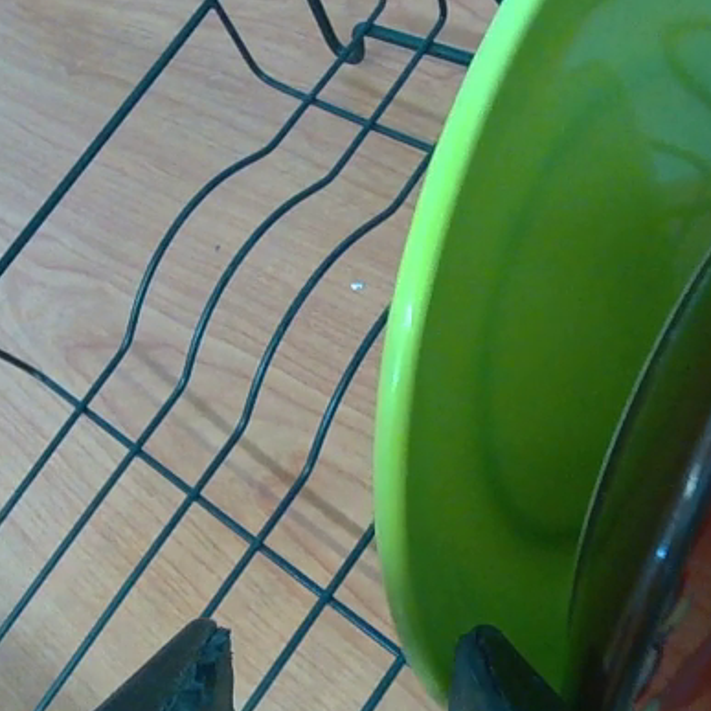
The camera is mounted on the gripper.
Q1. What does the arm have to do, in the gripper's frame, to bring its fingertips to the lime green plate at (x=616, y=267)? Answer in centimeters. Just the number. Use signs: + is right and up and forward.
A1. [+4.0, +4.2, +3.7]

